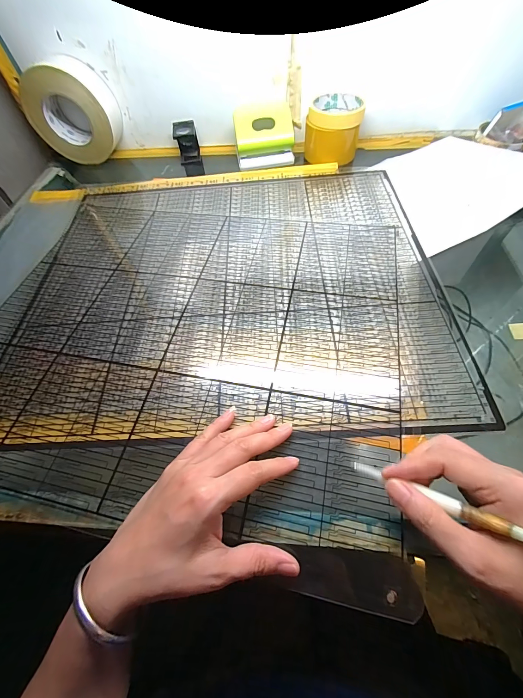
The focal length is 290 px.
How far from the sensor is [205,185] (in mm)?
502

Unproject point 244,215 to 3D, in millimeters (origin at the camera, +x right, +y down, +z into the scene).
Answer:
(-26, -205, 448)

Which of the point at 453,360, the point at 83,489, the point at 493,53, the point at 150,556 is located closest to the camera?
the point at 150,556

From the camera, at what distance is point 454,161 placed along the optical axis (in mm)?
480

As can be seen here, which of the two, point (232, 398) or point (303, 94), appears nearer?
point (232, 398)

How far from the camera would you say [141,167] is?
632 millimetres

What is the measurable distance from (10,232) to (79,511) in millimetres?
465

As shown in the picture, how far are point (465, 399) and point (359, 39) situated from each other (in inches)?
22.42

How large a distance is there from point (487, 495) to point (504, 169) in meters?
0.499

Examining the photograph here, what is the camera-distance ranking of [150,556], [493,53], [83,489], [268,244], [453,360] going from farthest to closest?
[493,53]
[268,244]
[453,360]
[83,489]
[150,556]

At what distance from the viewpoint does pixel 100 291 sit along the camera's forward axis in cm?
38.3

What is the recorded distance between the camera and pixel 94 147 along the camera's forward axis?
0.553 metres

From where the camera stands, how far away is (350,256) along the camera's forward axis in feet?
1.260

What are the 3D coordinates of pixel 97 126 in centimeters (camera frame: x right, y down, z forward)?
(-29.0, -39.3, 51.6)

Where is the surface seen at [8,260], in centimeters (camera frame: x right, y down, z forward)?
(-38.0, -13.2, 43.7)

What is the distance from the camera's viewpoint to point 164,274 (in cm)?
38.9

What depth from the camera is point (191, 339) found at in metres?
0.327

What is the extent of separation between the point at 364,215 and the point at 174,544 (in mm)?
453

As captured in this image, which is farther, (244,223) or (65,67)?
(65,67)

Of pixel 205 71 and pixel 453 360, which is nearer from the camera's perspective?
pixel 453 360

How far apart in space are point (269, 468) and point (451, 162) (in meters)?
0.563

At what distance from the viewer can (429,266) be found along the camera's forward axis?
36.5 cm

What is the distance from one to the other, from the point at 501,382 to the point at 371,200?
1.157 ft
